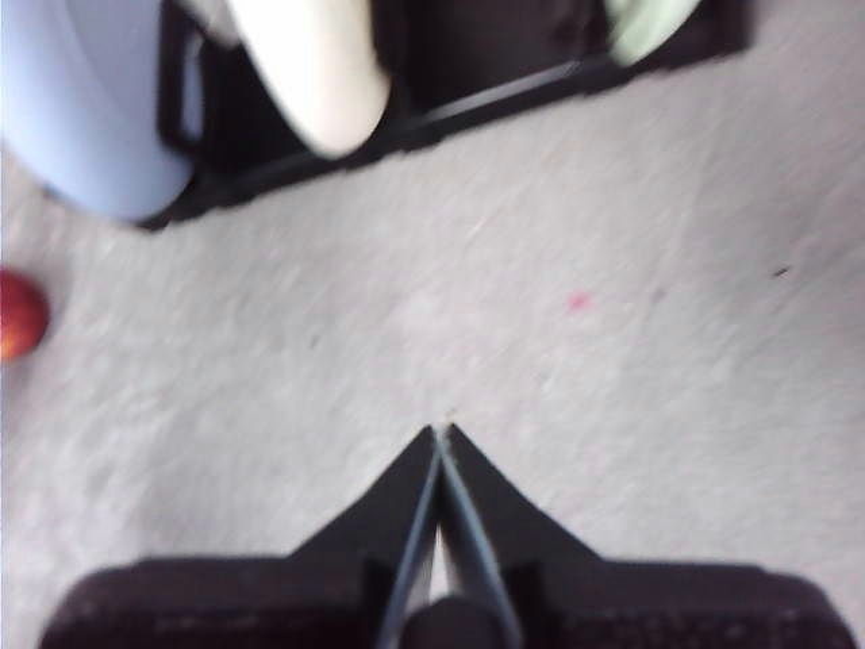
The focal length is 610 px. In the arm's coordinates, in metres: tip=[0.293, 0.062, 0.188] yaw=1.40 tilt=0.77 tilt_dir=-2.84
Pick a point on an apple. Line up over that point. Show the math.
Apple: pixel (22, 298)
Going straight down, the gripper lands at: (588, 480)
Offset right in the picture: about -0.402 m
Offset up in the picture: about 0.132 m
Picture right, in the arm's axes = (cos(yaw), sin(yaw)) = (cos(1.40), sin(1.40)) = (0.170, 0.985)
Picture up, in the arm's axes = (-sin(yaw), cos(yaw)) = (-0.985, 0.170)
Move = offset right * picture right + offset up * picture up = -0.402 * (0.170, 0.985) + 0.132 * (-0.985, 0.170) = (-0.198, -0.374) m
Target = tip + move = (0.293, 0.062) + (-0.198, -0.374) = (0.095, -0.312) m
Length of the move = sqrt((-0.198)^2 + (-0.374)^2) = 0.423 m
Lined up already (within 0.02 m)? 0.423 >= 0.02, so no
